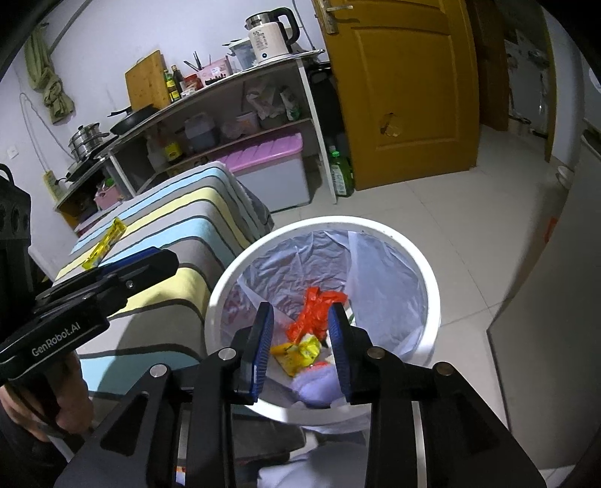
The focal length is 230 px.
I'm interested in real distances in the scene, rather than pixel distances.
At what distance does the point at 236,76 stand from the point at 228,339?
2.898ft

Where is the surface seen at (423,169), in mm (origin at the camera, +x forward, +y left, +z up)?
(1073, -677, 450)

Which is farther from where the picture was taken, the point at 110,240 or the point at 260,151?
the point at 260,151

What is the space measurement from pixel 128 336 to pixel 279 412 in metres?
0.18

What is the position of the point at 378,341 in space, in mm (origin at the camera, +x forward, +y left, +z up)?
(301, -114, -128)

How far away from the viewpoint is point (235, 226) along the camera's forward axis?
42.7 centimetres

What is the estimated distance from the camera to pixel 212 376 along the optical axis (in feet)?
0.21

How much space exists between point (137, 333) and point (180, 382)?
0.18 meters

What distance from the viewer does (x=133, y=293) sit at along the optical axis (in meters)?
0.11

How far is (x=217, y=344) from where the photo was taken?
0.686 feet

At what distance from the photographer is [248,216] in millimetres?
543

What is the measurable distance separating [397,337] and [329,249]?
0.496 feet

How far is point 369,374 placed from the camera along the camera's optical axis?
0.07m

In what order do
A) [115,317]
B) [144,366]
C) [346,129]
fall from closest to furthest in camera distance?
[144,366] → [115,317] → [346,129]

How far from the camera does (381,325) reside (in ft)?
0.98

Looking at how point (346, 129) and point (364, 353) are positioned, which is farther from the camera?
point (346, 129)

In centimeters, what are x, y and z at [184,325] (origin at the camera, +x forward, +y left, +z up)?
(19.2, 10.8, -6.9)

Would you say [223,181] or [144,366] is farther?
[223,181]

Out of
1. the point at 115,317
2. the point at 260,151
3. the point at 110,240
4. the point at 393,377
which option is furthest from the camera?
the point at 260,151

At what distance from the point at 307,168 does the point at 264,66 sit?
2.544ft

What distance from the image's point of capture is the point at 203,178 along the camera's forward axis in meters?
0.43

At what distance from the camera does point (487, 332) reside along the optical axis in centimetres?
49.9

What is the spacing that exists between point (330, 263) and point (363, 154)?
0.87 meters
